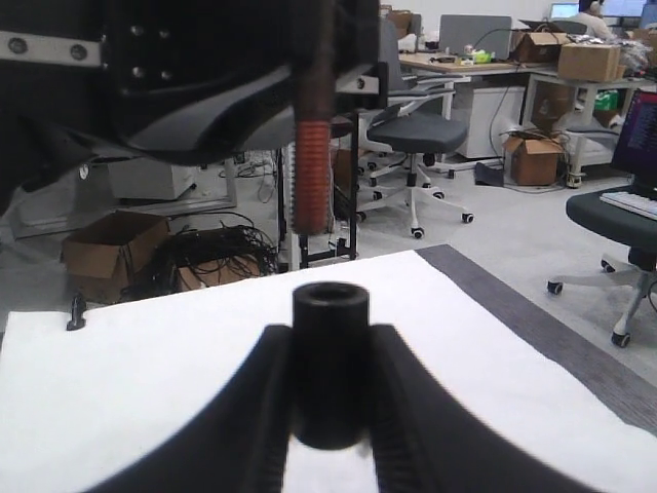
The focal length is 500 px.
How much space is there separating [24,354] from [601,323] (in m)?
1.954

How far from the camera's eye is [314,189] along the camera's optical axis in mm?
120

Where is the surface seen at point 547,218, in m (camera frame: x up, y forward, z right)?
(0.033, 2.892, 1.246)

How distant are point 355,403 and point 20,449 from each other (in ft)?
1.696

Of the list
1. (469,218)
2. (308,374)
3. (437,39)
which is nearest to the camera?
(308,374)

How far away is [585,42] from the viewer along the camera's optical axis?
3.139 m

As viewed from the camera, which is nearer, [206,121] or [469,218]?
[206,121]

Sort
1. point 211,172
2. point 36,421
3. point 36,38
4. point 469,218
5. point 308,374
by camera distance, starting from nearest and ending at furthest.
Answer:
point 308,374 → point 36,38 → point 36,421 → point 469,218 → point 211,172

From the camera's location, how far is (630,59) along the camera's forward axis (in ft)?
10.352

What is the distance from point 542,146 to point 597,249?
99.8 cm

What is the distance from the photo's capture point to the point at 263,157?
3984 millimetres

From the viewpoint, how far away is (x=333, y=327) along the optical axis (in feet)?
0.346

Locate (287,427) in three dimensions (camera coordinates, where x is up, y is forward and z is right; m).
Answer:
(-0.043, 0.107, -0.009)

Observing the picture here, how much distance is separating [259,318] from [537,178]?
3.038 meters

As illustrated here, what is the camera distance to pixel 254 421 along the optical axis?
77 mm

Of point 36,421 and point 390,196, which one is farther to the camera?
point 390,196

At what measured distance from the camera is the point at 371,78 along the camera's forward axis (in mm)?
213

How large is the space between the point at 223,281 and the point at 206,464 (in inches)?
77.61

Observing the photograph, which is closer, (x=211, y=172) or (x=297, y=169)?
(x=297, y=169)

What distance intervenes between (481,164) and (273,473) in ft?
12.383

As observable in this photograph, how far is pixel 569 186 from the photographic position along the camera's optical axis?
3.328 meters

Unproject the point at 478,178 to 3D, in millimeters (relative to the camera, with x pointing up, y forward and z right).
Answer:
(323, 3550, 1050)

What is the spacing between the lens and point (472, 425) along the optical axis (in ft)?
0.252
